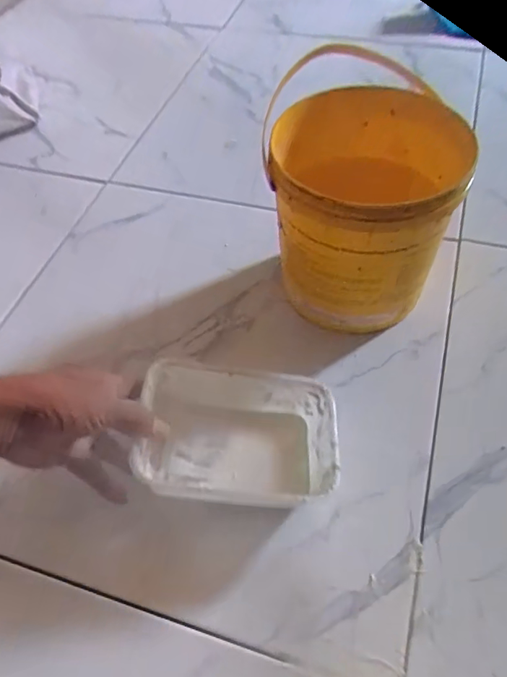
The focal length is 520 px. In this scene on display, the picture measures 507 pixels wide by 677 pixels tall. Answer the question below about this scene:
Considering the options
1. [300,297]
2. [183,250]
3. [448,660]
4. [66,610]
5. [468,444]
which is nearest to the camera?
[448,660]

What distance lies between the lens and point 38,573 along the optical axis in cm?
45.3

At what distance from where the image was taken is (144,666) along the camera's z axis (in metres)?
0.408

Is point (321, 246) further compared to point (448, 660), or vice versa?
point (321, 246)

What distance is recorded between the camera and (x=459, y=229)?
67.0cm

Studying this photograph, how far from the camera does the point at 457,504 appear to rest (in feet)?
1.523

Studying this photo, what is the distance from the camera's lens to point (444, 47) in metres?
0.974

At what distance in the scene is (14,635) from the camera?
1.405ft

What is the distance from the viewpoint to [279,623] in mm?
419

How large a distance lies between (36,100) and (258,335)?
580 millimetres

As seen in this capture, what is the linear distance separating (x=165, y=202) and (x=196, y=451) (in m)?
0.401

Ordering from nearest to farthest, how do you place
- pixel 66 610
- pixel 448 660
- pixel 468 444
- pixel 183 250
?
1. pixel 448 660
2. pixel 66 610
3. pixel 468 444
4. pixel 183 250

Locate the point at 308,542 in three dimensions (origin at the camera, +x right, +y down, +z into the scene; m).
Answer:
(0.048, 0.177, 0.453)

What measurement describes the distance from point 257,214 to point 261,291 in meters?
0.165

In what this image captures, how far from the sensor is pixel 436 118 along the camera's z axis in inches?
21.63

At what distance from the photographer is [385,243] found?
457 mm

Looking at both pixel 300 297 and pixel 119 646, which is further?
pixel 300 297

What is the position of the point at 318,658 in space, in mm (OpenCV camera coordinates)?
(50, 248, 403)

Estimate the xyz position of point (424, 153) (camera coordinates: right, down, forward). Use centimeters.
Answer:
(19.1, -20.6, 58.1)

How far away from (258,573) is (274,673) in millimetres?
72

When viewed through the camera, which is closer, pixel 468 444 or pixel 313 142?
pixel 468 444

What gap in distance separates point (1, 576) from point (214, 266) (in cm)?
51.4

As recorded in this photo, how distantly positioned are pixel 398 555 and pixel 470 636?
0.076m
